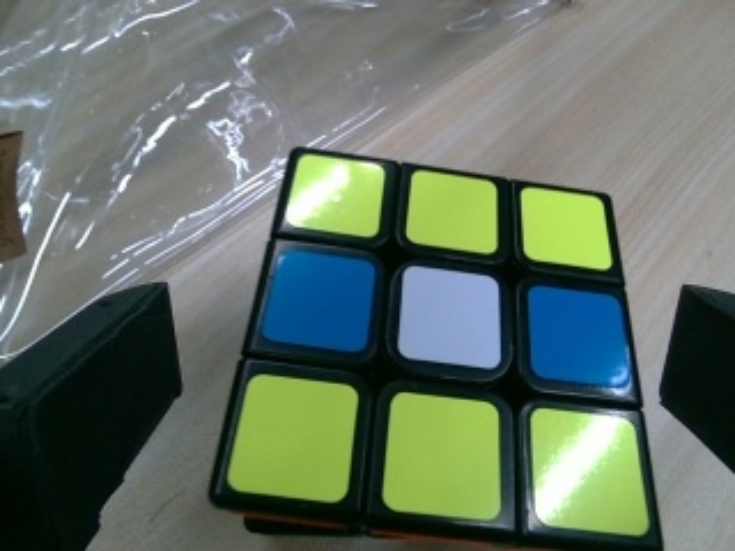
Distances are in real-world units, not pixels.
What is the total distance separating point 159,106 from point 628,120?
0.532 ft

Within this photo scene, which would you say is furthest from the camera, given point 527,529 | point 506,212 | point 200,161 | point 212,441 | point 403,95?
point 403,95

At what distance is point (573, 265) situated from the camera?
71mm

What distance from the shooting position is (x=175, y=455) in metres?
0.114

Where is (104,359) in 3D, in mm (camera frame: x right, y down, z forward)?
(-35, 11, 67)

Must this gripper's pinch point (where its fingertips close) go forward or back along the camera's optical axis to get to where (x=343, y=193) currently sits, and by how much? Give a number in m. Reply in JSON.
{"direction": "back", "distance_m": 0.039}

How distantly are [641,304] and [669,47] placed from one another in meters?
0.126

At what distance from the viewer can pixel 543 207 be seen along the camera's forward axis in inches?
2.99

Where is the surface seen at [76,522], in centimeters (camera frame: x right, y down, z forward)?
(-3.6, 3.0, 6.1)

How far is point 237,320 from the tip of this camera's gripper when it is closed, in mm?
48

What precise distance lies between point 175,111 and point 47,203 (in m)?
0.047

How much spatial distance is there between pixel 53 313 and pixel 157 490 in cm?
5.1

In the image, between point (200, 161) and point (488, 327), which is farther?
point (200, 161)

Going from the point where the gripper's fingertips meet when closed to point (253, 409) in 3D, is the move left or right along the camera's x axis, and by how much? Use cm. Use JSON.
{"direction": "left", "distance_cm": 2.5}

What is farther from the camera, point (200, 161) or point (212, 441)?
point (200, 161)

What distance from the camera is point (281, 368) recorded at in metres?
0.062

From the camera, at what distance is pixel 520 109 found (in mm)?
176

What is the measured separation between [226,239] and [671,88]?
6.93 inches

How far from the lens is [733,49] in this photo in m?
0.205

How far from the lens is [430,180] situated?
0.253ft

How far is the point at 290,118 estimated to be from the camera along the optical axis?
16.3 cm

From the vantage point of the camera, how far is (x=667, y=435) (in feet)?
0.415

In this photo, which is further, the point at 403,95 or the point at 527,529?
the point at 403,95

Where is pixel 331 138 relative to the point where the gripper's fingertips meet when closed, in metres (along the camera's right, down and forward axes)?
(-0.023, -0.052, 0.048)

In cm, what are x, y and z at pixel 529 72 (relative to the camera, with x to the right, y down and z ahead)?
(6.1, -7.6, 18.6)

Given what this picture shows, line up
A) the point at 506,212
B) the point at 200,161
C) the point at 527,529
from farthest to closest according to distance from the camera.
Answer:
1. the point at 200,161
2. the point at 506,212
3. the point at 527,529

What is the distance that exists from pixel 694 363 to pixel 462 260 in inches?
1.73
